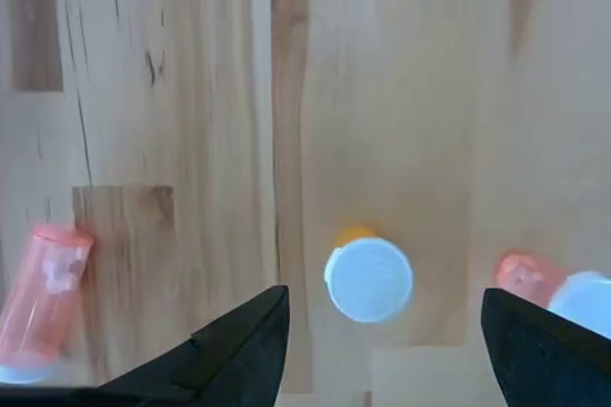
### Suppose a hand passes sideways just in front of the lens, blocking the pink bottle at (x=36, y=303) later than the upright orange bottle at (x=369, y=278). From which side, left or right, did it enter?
Right.

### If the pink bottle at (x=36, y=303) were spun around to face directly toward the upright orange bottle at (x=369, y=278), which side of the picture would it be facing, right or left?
Right.

